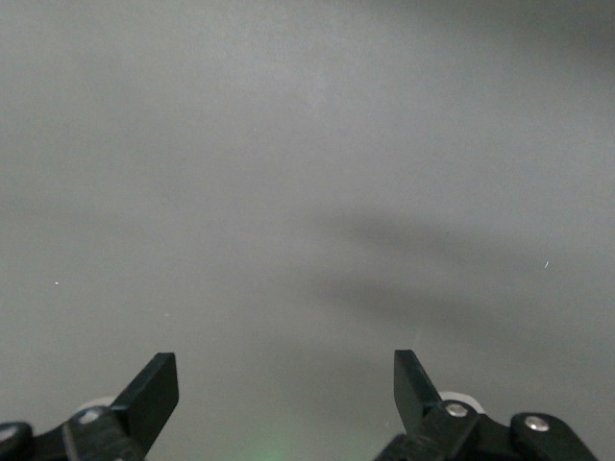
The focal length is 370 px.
From the camera, how far is point (576,266) in inches?
19.1 in
From the camera, how far is point (297,51) in inches?
17.9 in
From the camera, how far is point (88,120) in inches?
20.1 in
From the camera, how far is point (562,211) in inches?
18.4 in
From the camera, how far is point (541,376) in inches?
20.9 in
From the camera, how far is point (193,297) in inches?
22.3 in
So how far is point (193,297) from point (447,146) in inches?
16.4 in
